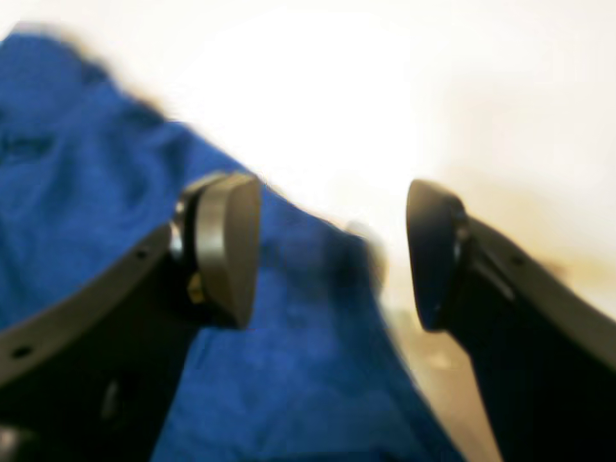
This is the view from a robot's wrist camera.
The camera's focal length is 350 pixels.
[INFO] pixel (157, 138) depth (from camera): 23.6 centimeters
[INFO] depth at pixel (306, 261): 21.1 centimeters
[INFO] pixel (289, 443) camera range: 22.1 centimeters
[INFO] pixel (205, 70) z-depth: 21.9 centimeters
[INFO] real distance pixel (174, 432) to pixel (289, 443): 8.4 centimeters
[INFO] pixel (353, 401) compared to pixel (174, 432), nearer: pixel (353, 401)
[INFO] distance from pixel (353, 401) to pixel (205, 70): 21.8 centimeters
